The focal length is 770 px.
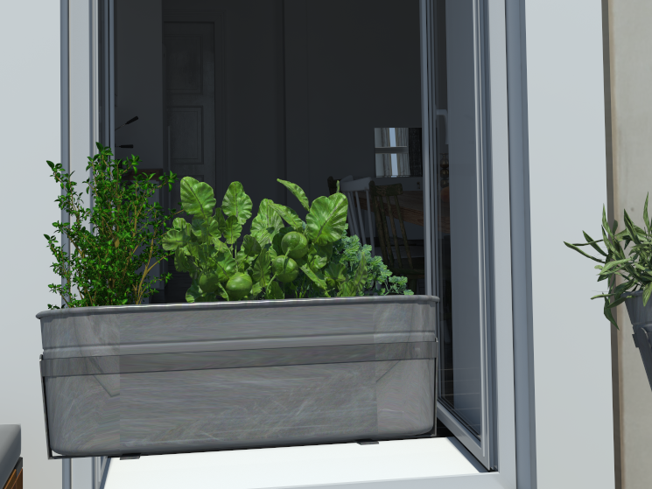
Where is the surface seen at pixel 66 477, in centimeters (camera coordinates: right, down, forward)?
(-65, 58, 200)

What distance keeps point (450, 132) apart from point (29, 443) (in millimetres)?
10781

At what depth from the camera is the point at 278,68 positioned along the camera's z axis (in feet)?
25.7

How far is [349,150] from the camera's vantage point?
8.06m

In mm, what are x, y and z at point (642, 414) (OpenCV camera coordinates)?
(803, 423, 2097)

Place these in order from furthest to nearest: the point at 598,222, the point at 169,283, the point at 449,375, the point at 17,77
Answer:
the point at 449,375
the point at 169,283
the point at 598,222
the point at 17,77

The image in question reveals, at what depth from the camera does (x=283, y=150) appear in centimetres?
793

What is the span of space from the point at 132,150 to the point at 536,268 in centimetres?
397

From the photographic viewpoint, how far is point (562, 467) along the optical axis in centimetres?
217

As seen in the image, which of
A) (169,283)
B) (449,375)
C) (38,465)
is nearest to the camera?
(38,465)

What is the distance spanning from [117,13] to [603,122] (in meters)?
4.18

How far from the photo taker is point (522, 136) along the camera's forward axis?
6.88ft

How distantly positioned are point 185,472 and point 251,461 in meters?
0.21

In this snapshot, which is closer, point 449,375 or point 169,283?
point 169,283

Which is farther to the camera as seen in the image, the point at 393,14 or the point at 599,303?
the point at 393,14

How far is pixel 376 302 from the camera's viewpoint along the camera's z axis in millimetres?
916

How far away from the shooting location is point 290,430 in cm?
89

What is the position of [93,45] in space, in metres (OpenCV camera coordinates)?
(-0.63, -0.54, 2.01)

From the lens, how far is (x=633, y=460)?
82.9 inches

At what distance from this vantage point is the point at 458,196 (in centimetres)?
1229

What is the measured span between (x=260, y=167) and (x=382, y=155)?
1.29m

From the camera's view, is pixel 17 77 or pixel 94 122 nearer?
pixel 17 77

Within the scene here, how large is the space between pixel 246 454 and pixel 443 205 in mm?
9315
